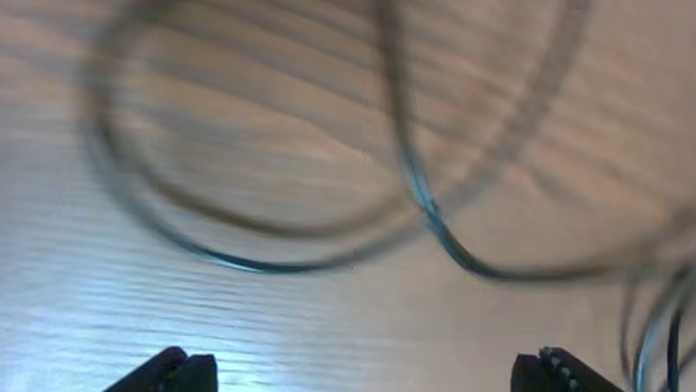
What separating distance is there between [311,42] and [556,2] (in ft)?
0.40

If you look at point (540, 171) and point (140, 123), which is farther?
point (540, 171)

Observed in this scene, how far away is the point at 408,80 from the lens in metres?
0.22

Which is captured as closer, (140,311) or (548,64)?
(140,311)

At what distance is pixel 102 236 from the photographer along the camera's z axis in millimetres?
193

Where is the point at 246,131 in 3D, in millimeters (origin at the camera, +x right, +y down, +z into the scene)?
(-39, -25, 203)

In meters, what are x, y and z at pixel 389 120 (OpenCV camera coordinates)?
(0.018, -0.032, 0.221)

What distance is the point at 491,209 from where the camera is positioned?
242mm

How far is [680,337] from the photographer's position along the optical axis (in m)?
0.29

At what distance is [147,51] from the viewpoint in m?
0.19

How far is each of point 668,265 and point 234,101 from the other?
24.8cm

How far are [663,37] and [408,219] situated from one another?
0.551 ft

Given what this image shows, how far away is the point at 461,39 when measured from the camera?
8.90 inches

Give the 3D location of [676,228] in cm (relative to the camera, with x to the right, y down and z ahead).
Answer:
(18.3, 1.8, 28.0)

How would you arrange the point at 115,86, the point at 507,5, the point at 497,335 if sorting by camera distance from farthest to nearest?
1. the point at 497,335
2. the point at 507,5
3. the point at 115,86

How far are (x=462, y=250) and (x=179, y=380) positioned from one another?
6.80 inches

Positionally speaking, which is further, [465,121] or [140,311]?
[465,121]

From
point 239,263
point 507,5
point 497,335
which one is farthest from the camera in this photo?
point 497,335

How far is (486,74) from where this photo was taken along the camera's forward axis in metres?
0.23

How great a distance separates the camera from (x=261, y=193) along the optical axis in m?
0.21

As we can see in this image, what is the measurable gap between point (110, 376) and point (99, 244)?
52 millimetres

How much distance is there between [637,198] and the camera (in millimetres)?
269

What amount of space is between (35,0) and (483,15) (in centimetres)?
17.4
